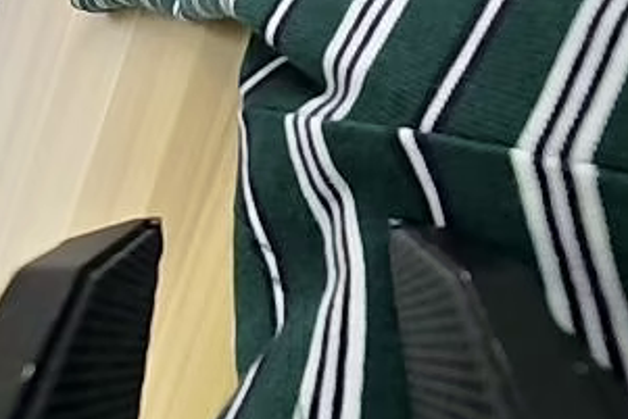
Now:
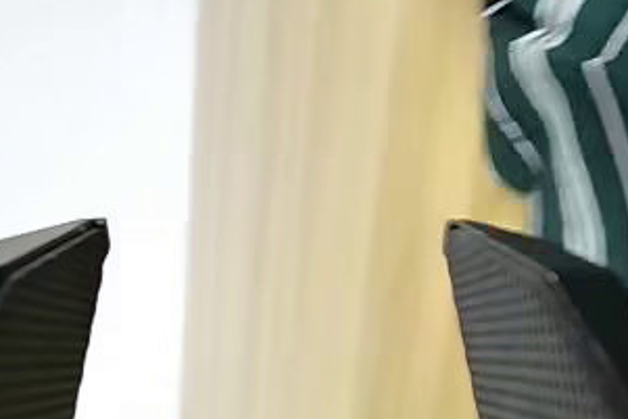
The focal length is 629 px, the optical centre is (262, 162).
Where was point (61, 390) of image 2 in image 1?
on the gripper
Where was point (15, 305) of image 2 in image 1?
on the gripper
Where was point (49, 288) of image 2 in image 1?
on the gripper
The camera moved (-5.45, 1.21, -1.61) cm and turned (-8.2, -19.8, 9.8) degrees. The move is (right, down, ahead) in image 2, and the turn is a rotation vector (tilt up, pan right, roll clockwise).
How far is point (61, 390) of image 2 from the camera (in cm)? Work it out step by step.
Match in image 1: it moves with the camera, so can't triangulate
Depth ≈ 8.4 cm
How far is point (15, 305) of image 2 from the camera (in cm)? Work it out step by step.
Match in image 1: it moves with the camera, so can't triangulate
Depth ≈ 7.1 cm
